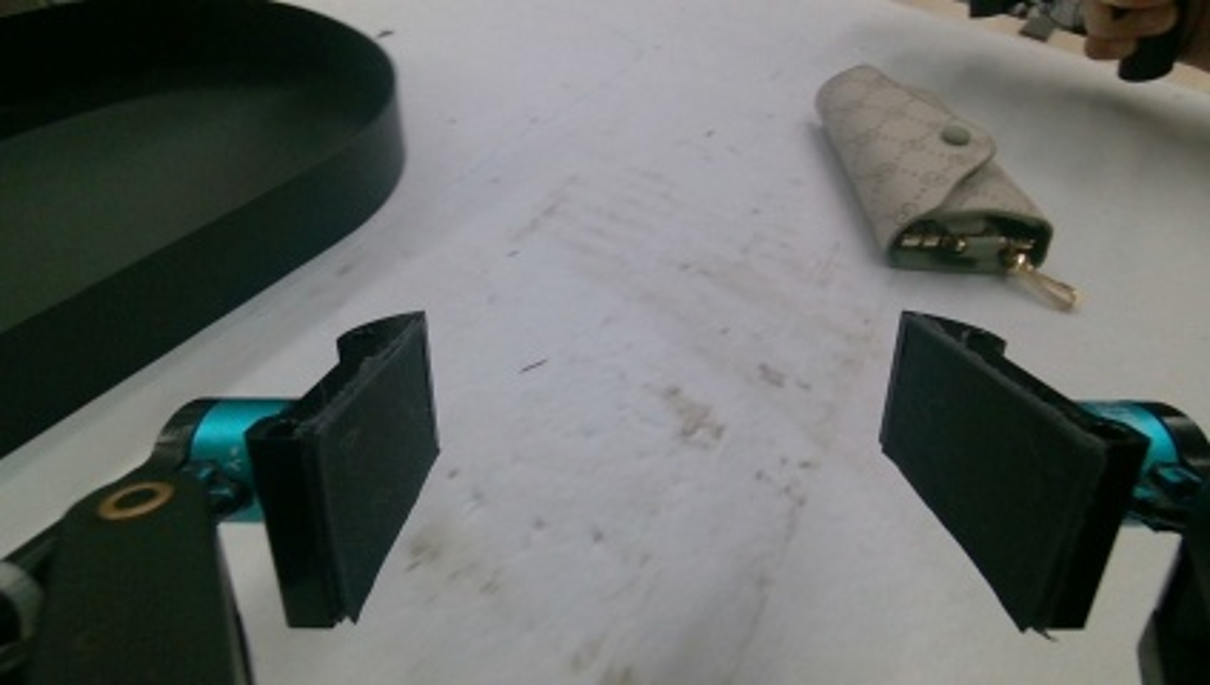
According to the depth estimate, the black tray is 22 centimeters from the camera.
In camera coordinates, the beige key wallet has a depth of 22 centimeters.
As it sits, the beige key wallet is 3 centimeters tall.
